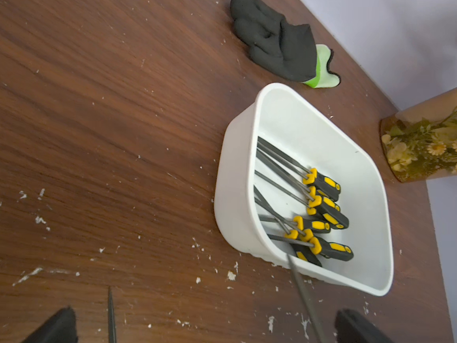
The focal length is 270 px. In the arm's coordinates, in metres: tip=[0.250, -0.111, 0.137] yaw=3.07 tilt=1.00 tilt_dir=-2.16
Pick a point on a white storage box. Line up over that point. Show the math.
White storage box: at (282, 119)
Where the gripper would land: (96, 291)
Error right in the image: about 0.175 m
Error up in the image: about 0.164 m
Image right, in the arm's axes = (cos(yaw), sin(yaw)) = (cos(3.07), sin(3.07)) = (-0.997, 0.072)
Image up, in the arm's axes = (-sin(yaw), cos(yaw)) = (-0.072, -0.997)
Move = error right * image right + error up * image up = 0.175 * (-0.997, 0.072) + 0.164 * (-0.072, -0.997) = (-0.186, -0.151) m
Target = tip + move = (0.250, -0.111) + (-0.186, -0.151) = (0.064, -0.262) m
Distance to move = sqrt((-0.186)^2 + (-0.151)^2) = 0.240 m
Already lined up (within 0.02 m)? 0.240 >= 0.02, so no
